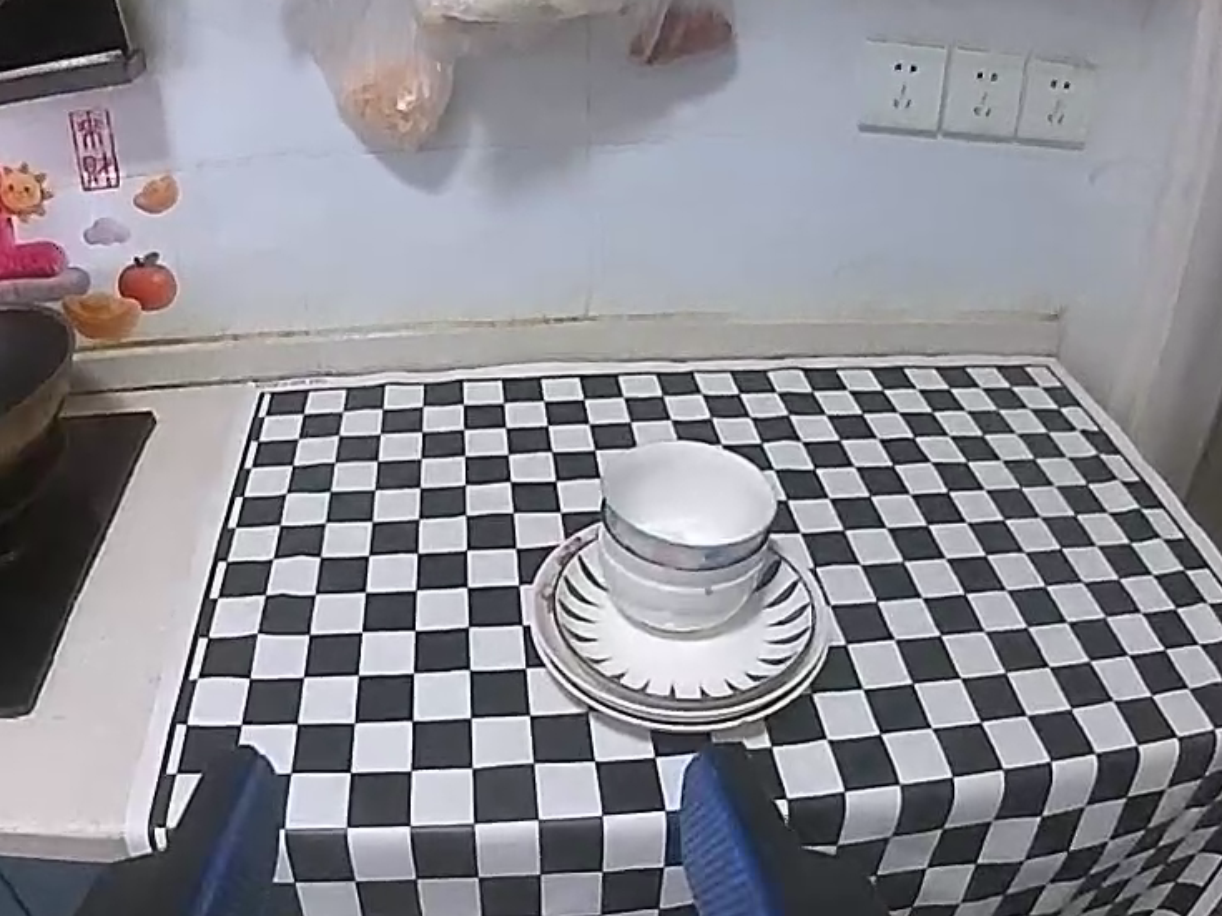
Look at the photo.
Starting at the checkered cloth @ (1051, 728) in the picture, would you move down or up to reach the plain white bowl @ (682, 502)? Up.
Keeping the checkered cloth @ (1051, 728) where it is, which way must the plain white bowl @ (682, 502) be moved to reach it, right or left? Right.
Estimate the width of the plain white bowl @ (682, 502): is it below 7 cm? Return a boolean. False
